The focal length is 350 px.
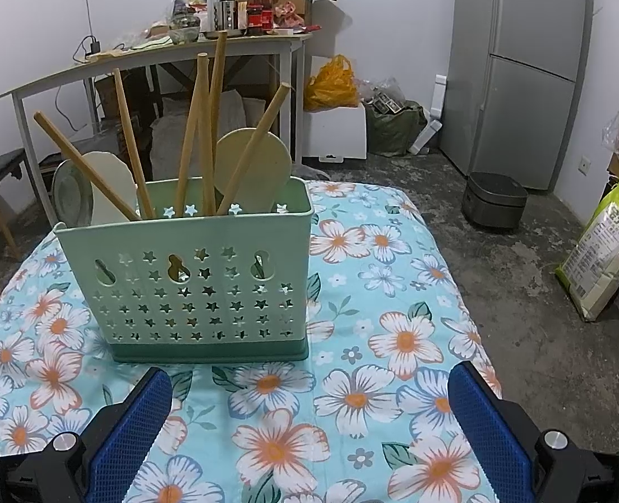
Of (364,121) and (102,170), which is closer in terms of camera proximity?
(102,170)

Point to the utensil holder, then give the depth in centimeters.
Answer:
(198,284), 23.4 centimeters

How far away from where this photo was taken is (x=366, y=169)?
72.58 inches

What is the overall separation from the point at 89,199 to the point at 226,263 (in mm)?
138

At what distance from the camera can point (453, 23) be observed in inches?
67.33

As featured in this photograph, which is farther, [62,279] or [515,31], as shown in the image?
[515,31]

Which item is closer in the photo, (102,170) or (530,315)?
(102,170)

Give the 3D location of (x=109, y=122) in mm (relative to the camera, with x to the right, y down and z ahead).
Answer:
(-936, -623, 1346)

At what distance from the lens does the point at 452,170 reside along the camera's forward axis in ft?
6.37

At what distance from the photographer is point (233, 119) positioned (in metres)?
1.50

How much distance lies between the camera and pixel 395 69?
1965 mm

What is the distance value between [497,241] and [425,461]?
1.38 metres

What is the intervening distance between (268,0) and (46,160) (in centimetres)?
156.5

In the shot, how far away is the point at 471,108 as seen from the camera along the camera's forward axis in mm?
1664

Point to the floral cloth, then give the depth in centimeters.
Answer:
(355, 465), 20.8 centimeters

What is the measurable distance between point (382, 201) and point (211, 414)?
1.195 feet

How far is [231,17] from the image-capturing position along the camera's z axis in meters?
1.15

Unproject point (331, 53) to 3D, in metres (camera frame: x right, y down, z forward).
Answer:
(0.138, -1.269, 1.946)

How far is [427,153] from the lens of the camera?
211.1 cm
